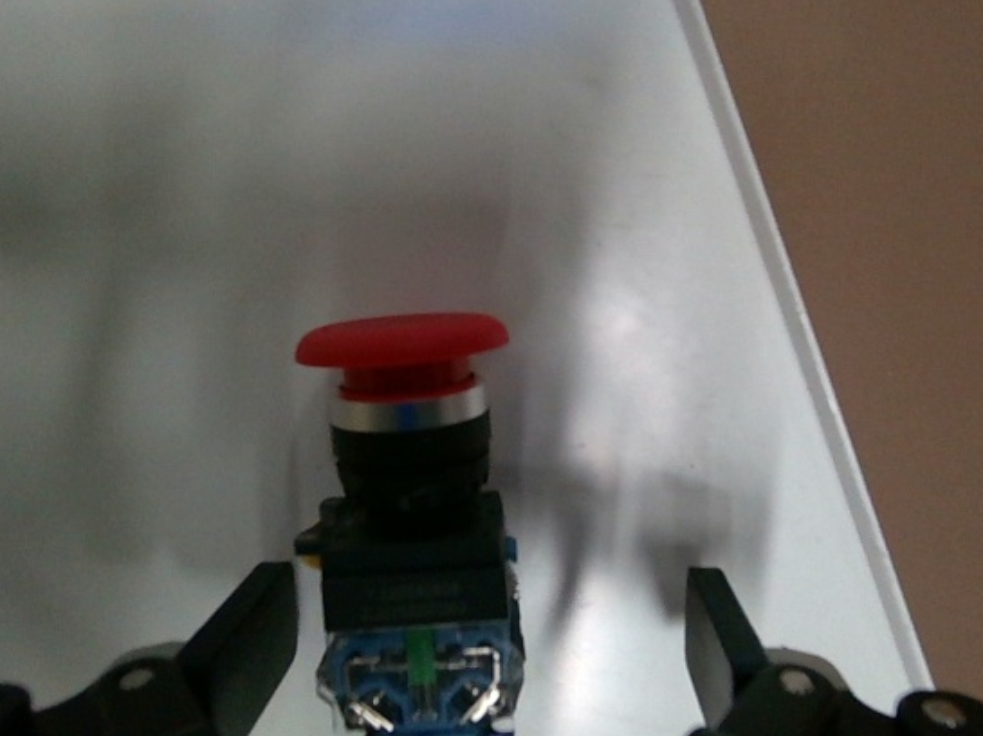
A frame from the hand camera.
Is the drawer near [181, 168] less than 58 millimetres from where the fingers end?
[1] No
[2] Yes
1
